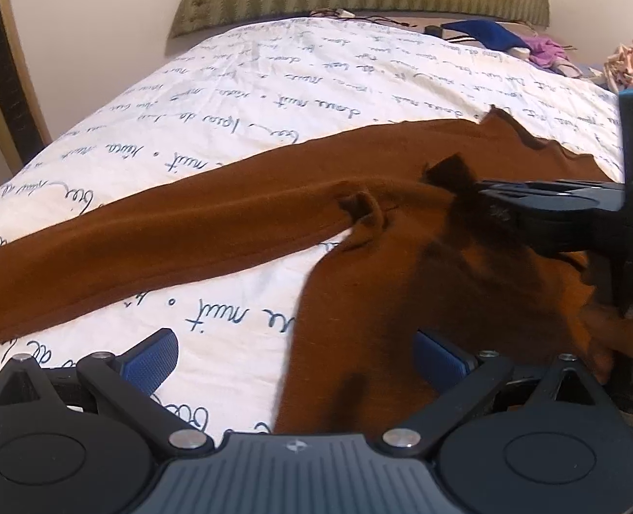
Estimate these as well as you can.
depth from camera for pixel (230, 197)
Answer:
About 10.5 in.
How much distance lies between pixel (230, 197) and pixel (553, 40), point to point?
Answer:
About 78.7 in.
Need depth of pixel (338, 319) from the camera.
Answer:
About 8.1 in.
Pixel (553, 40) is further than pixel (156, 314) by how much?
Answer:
About 44.5 in.
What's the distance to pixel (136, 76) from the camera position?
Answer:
About 33.5 in.
